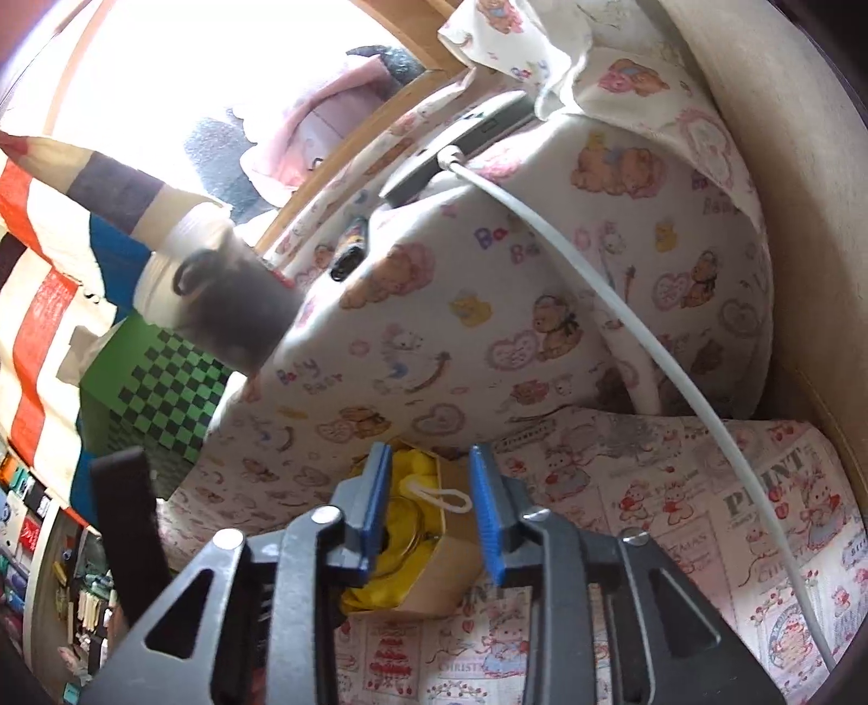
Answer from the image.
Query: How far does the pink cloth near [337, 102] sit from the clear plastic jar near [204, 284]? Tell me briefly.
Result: I get 222mm.
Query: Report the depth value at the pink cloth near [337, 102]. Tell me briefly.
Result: About 235mm from the camera.
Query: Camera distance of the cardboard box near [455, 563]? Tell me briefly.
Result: Around 148mm.
